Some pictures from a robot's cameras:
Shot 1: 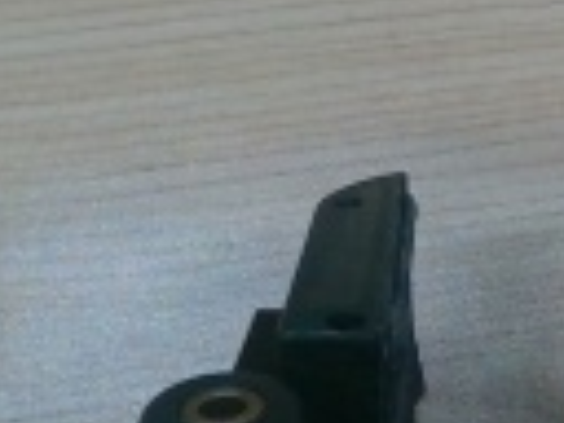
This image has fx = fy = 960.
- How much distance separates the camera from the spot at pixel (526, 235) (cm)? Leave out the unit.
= 13.0
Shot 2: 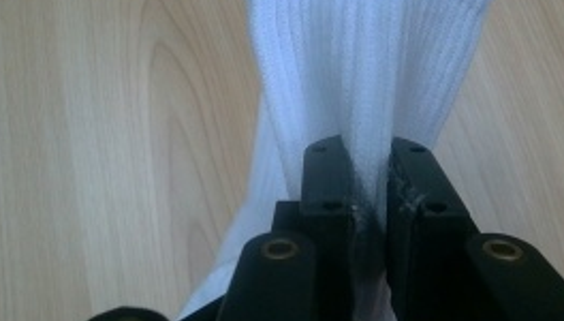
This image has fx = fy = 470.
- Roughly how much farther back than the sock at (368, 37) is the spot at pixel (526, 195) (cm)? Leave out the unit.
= 10.3
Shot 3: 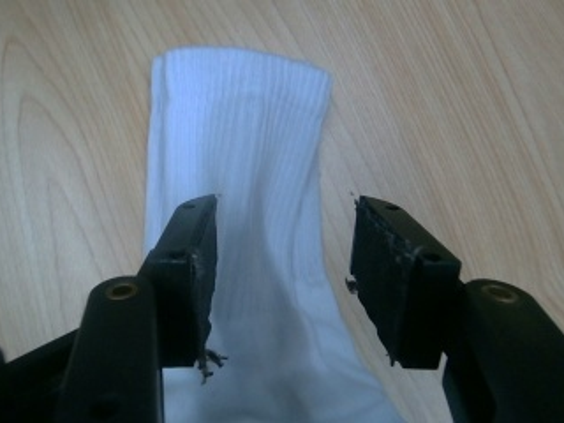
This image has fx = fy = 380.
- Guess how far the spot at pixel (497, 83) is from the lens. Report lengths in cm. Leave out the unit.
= 19.6
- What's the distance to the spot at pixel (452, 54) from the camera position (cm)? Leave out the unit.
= 19.5
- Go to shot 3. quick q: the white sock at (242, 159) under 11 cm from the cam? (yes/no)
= No.
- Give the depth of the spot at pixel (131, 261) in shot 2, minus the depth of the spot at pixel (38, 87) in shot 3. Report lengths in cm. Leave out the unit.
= 4.4
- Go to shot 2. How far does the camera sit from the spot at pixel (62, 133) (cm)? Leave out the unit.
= 21.4
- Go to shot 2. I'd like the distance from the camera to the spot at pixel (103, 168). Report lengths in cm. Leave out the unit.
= 20.9
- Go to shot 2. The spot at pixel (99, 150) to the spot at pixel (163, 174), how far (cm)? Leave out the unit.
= 3.1
